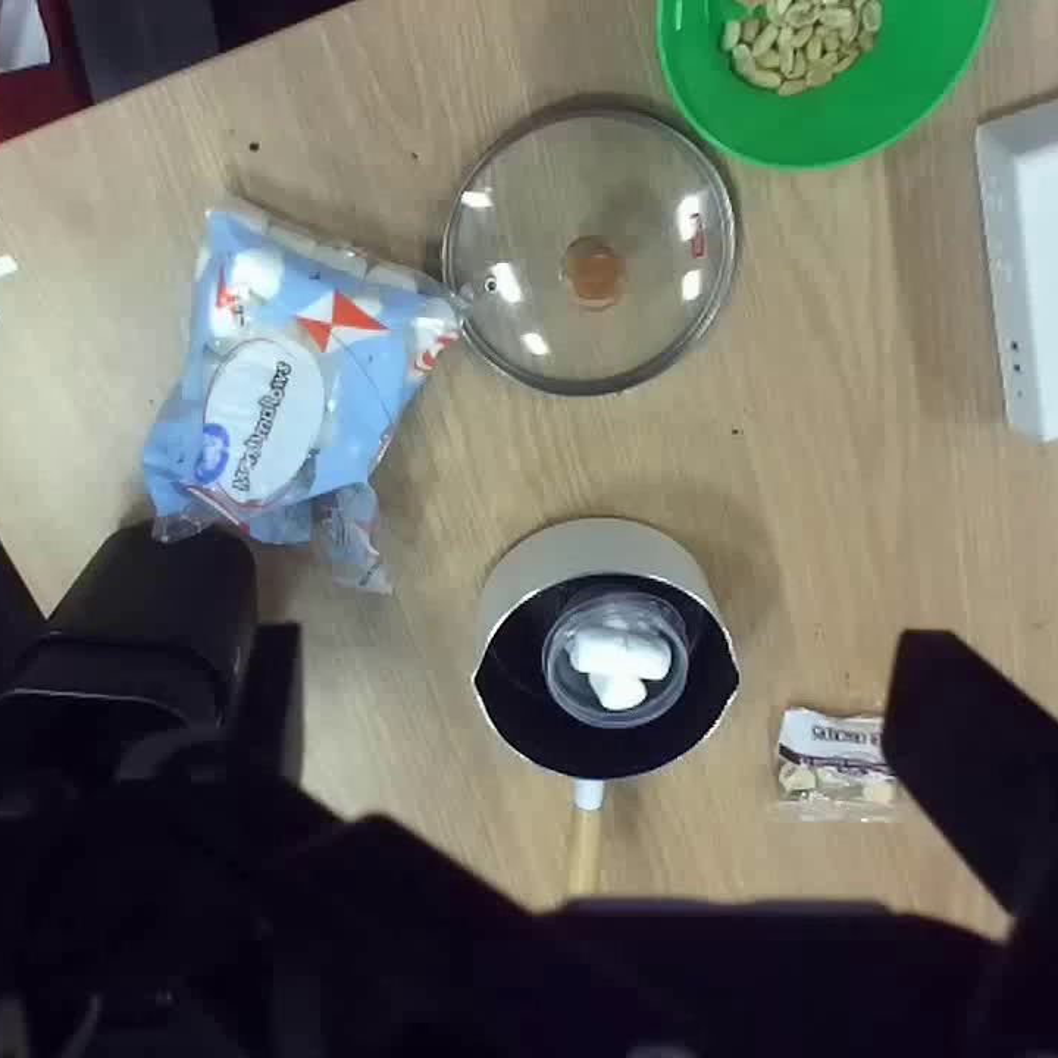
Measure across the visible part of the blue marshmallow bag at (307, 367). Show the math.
Actual size ~ 19.7 cm
Edge pixels: (260, 540), (342, 244)
Size in pixels = sqrt((342 - 260)**2 + (540 - 244)**2) = 307 px
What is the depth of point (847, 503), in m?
0.720
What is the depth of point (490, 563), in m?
0.753
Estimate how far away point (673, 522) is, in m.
0.731
